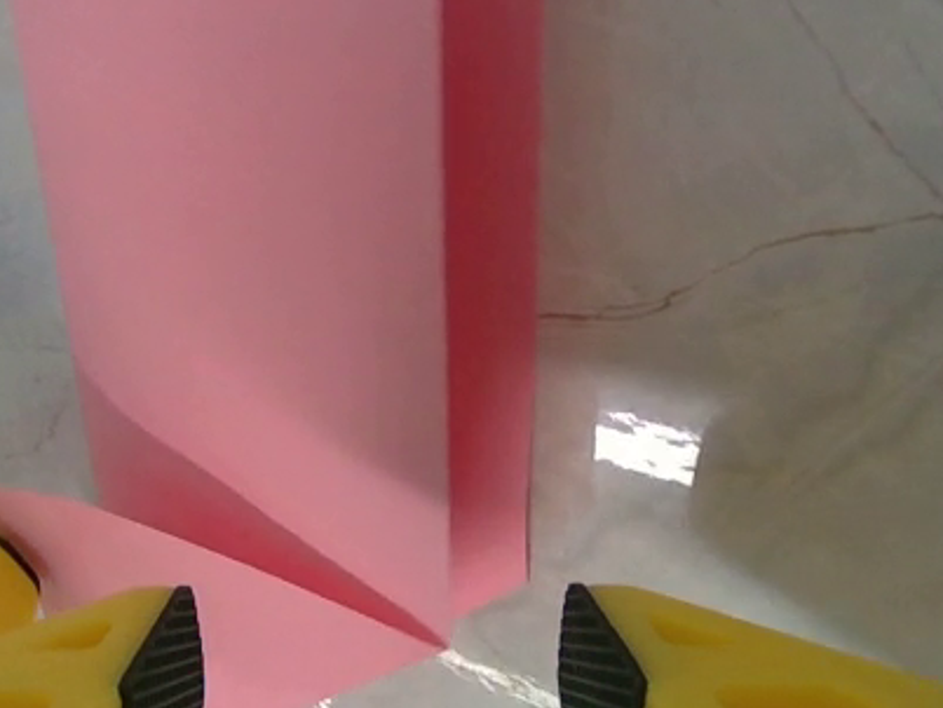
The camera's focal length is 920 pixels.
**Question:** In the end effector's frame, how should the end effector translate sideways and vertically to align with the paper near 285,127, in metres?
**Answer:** It's 0.012 m to the left and 0.039 m up in the gripper's frame.

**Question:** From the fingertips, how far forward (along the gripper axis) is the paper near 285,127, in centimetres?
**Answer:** That'd be 4.5 cm.

